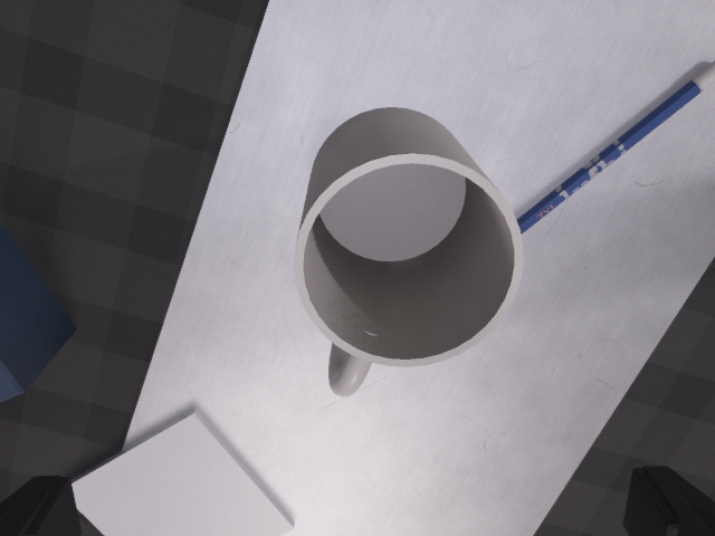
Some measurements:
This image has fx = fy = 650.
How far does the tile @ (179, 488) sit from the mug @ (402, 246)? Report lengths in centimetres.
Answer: Estimated: 18.5 centimetres.
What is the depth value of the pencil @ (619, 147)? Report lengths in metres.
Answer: About 0.289 metres from the camera.
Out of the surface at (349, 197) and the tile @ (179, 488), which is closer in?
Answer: Closer: the surface at (349, 197)
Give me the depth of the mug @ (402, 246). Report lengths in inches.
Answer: About 12.1 inches from the camera.
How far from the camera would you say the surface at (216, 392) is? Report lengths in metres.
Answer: That's 0.341 metres.
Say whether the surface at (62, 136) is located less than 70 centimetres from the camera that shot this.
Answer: yep
